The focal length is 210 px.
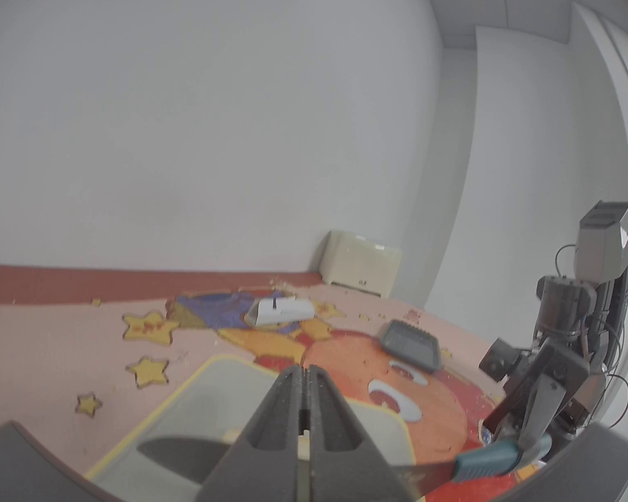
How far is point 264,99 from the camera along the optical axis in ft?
1.250

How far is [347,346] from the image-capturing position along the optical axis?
0.310 metres

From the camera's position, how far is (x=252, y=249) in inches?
18.75

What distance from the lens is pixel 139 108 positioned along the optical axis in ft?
0.722

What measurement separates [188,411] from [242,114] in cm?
46.0

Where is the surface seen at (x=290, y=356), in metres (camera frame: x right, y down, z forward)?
(-0.028, 0.132, 0.245)

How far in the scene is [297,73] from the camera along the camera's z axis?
1.362 ft

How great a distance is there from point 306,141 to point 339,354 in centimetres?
48.1

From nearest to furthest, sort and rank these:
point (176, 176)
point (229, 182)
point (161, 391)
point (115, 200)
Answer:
point (161, 391) < point (115, 200) < point (176, 176) < point (229, 182)

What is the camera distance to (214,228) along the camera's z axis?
1.265 ft

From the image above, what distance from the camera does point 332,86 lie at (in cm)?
50.4

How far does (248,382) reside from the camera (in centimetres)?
17.4

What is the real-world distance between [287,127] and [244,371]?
1.584 feet

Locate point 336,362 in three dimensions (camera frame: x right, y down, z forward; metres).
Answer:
(0.031, 0.148, 0.260)

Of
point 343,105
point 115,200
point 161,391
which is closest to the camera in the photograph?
point 161,391

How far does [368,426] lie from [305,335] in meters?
0.169

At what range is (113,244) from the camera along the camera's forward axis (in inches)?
9.68

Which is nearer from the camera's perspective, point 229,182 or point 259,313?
point 259,313

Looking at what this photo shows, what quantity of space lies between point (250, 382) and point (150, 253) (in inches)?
10.92

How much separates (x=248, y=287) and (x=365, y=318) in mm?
271

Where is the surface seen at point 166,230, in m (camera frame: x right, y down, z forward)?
(-0.251, -0.038, 0.313)

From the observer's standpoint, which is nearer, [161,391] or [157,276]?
[161,391]
